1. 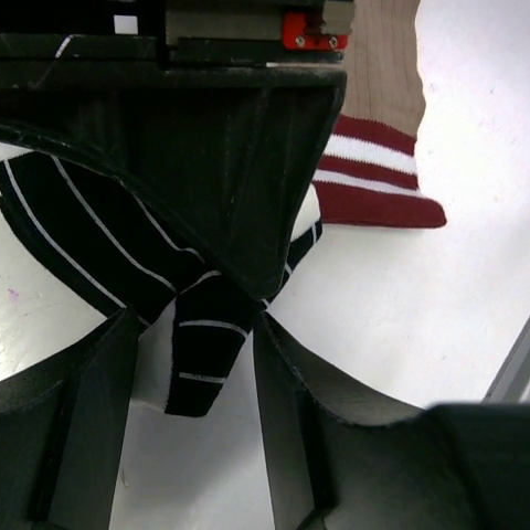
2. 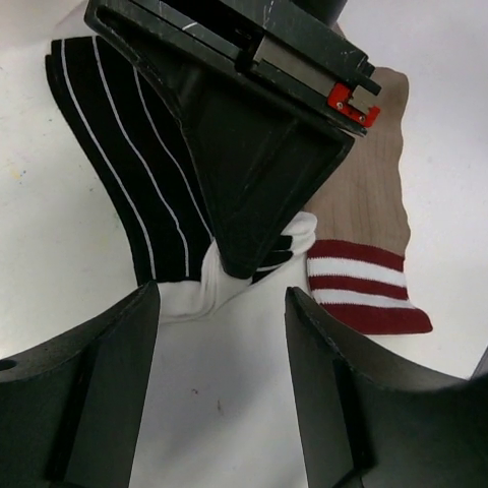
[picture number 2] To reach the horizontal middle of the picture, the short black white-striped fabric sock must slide right.
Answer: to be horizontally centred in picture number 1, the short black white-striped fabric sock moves right.
